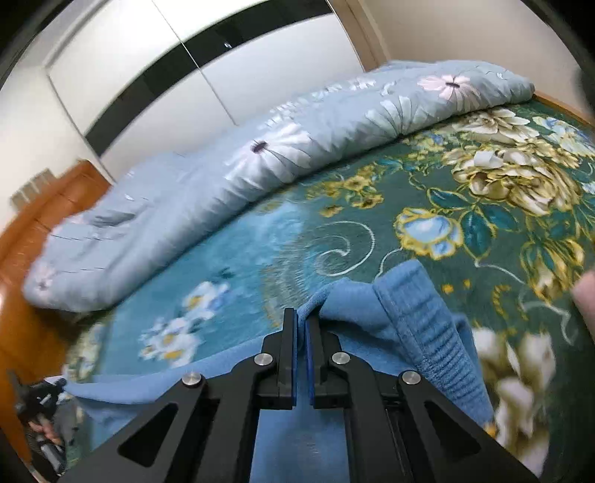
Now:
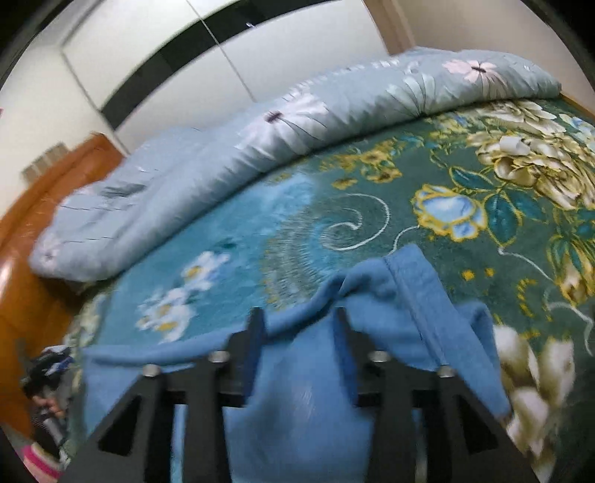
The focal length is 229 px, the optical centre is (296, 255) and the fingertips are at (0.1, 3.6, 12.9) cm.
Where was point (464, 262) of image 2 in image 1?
[443, 278]
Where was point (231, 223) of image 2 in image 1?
[226, 253]
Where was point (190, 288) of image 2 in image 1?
[193, 317]
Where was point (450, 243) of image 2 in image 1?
[430, 262]
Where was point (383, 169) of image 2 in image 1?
[366, 195]
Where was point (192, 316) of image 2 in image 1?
[198, 343]
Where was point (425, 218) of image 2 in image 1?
[407, 240]
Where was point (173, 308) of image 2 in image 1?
[178, 337]
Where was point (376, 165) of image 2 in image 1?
[359, 192]
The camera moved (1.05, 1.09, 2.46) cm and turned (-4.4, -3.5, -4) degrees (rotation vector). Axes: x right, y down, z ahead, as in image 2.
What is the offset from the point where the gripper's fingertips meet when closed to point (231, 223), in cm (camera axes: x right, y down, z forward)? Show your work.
In image 1: (226, 253)
Lens distortion: small
With the camera's turn undone = (226, 253) rotated by (4.4, 3.5, 4) degrees = (242, 231)
Disparity in x = 242 - 231 = 11 px
Pixels from centre = 242 - 296 = -54 px
Depth = (focal length * move right - pixels from centre * move ahead) / disparity = (229 * 1.05 - (-54) * 2.46) / 11 = (240.45 - (-132.84)) / 11 = 373.29 / 11 = 33.9 cm
Right of the camera ~ -10.1 cm
Down from the camera ~ -4.9 cm
Offset = (right, down, depth) - fingertips = (-10.1, -4.9, 33.9) - (0.1, 3.6, 12.9) = (-10.2, -8.5, 21.0) cm
Between the fingers? no
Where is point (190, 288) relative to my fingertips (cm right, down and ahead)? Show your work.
In image 1: (193, 317)
Lens distortion: too large to triangulate
Estimated depth ~ 29.6 cm
Right of the camera ~ -15.0 cm
Down from the camera ~ 4.6 cm
Offset = (right, down, depth) - fingertips = (-15.0, 4.6, 29.6) - (0.1, 3.6, 12.9) = (-15.1, 1.0, 16.7) cm
Between the fingers? no
